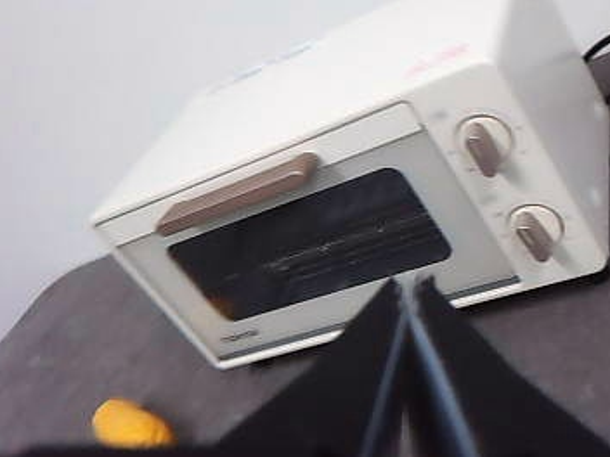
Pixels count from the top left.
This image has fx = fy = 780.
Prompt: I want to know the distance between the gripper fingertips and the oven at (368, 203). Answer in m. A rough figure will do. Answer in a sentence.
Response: The gap between the jaw tips and the oven at (368, 203) is about 0.42 m.

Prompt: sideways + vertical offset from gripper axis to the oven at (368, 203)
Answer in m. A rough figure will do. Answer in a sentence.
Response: To line the gripper up with the oven at (368, 203) in its own frame, it should move 0.03 m to the left and 0.17 m down.

